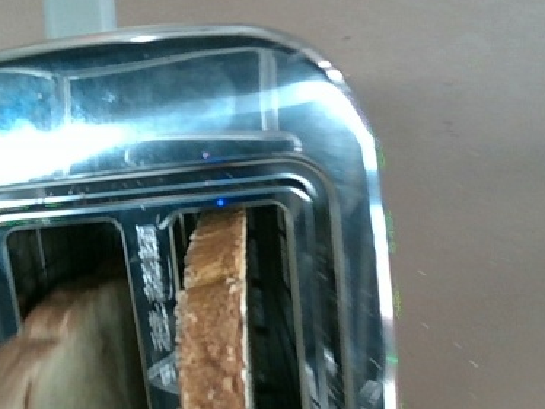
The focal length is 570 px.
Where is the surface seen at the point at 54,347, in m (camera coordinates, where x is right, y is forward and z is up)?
(-0.065, 0.164, -0.043)

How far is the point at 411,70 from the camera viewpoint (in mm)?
356

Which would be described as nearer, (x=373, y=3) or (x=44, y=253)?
(x=44, y=253)

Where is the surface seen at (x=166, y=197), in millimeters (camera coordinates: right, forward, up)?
(-32, 172, 2)

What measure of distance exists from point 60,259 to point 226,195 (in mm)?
68

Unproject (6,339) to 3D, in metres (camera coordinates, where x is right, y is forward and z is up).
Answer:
(-0.086, 0.176, -0.044)

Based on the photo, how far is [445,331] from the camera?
37.9 centimetres

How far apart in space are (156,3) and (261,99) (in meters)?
0.203

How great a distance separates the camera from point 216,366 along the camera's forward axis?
131 millimetres

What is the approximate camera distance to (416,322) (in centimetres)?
37.6

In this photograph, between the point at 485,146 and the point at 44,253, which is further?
the point at 485,146

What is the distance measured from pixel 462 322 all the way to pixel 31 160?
305 mm

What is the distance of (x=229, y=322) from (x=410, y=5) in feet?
0.908

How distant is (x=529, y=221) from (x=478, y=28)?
0.128 m

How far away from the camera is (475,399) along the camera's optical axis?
0.387m

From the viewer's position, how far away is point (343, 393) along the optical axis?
0.184m

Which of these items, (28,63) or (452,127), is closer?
(28,63)

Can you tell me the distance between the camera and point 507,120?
0.364m

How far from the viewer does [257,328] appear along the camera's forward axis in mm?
192

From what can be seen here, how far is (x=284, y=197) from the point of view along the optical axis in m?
0.175

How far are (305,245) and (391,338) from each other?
4.5cm

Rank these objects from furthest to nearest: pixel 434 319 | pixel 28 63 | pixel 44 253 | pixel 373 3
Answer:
pixel 434 319, pixel 373 3, pixel 44 253, pixel 28 63

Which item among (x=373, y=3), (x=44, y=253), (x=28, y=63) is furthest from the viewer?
(x=373, y=3)
